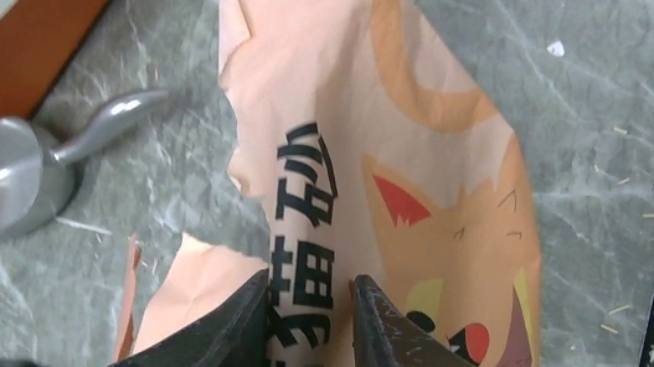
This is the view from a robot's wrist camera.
What is the projected distance from the fingertips to the grey metal scoop along the approach direction, in millimeters?
177
distance left right from fingers to the grey metal scoop, in millimeters? Use signs: + is right.
-249
